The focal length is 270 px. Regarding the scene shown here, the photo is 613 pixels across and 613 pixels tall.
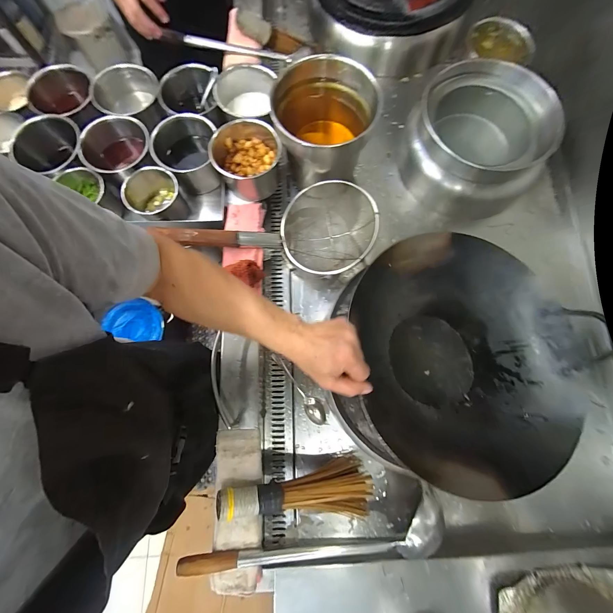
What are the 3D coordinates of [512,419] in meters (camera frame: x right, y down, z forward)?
(0.384, 0.211, 0.504)

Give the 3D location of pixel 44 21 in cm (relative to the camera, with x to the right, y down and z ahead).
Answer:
(-131.8, -143.5, 136.4)

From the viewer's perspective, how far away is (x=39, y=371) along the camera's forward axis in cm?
17.8

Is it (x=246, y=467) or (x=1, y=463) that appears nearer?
(x=1, y=463)

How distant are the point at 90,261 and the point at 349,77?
2.085 ft

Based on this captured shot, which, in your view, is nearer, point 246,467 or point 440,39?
point 246,467

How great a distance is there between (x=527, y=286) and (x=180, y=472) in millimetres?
699

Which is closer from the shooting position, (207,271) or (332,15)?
(207,271)

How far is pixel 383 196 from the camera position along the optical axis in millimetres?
768

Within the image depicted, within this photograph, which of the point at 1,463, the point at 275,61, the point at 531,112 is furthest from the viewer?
the point at 275,61

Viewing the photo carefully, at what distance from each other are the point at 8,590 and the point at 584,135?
1676mm

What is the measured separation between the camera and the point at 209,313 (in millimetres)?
364

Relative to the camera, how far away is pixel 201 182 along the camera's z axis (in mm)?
671

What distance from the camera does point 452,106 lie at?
0.751 metres

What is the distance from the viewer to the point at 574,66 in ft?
3.155

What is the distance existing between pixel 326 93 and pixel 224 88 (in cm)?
25.9

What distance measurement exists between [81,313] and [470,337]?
0.633 metres

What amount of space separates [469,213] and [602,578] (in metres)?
0.819

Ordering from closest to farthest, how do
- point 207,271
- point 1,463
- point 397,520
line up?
point 1,463 < point 207,271 < point 397,520

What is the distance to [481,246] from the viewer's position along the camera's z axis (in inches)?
20.83

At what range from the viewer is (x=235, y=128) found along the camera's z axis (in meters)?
0.626

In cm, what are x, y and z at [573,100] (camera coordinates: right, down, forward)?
(98.9, -76.3, 100.2)

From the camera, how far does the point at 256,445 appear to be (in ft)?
1.767
